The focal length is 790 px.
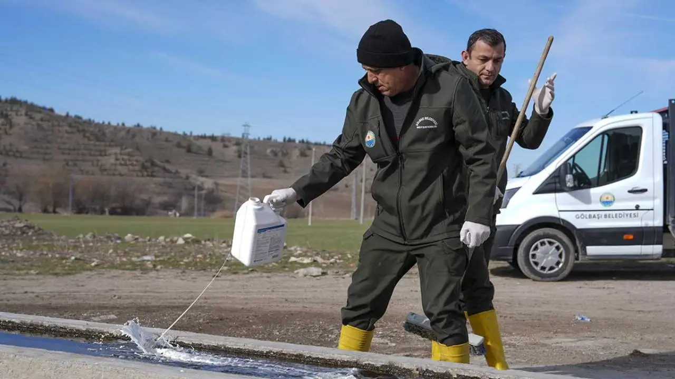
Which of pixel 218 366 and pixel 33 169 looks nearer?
pixel 218 366

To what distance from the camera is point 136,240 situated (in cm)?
1867

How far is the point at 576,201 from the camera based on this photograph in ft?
36.4

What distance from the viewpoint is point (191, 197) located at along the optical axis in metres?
71.2

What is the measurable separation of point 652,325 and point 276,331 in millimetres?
3842

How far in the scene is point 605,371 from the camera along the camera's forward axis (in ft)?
18.6

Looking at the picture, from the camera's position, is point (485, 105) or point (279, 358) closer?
point (279, 358)

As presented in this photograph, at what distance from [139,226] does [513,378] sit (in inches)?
1066

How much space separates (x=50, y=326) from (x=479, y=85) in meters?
3.18

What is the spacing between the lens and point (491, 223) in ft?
15.1

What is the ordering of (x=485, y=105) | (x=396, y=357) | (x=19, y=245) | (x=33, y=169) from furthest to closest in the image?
(x=33, y=169) → (x=19, y=245) → (x=485, y=105) → (x=396, y=357)

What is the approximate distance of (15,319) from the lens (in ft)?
16.5

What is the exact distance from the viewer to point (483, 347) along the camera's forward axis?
478 centimetres

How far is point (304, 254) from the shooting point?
599 inches

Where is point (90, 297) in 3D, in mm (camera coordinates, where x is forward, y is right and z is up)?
(9633, -3014, -1316)

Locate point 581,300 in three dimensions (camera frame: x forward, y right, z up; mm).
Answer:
(9695, 3002, -1363)

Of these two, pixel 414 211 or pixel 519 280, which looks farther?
pixel 519 280

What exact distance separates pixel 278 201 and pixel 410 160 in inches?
34.1

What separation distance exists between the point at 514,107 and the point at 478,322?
159 centimetres

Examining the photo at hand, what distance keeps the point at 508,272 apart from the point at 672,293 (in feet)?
8.80

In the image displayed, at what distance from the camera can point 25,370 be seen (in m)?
3.67

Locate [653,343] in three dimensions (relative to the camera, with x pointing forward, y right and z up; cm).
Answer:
(700, 280, -137)

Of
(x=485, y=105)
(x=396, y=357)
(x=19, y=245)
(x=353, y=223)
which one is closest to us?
(x=396, y=357)
